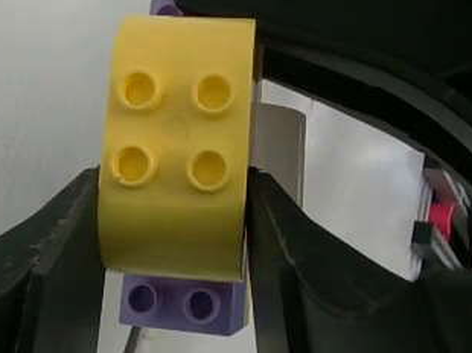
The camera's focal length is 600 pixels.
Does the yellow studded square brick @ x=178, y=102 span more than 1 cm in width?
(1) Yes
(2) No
(1) Yes
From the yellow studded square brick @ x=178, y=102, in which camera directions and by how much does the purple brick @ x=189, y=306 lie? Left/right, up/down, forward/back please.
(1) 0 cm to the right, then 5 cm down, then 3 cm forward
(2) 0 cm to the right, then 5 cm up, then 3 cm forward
(1) 0 cm to the right, then 5 cm down, then 3 cm forward
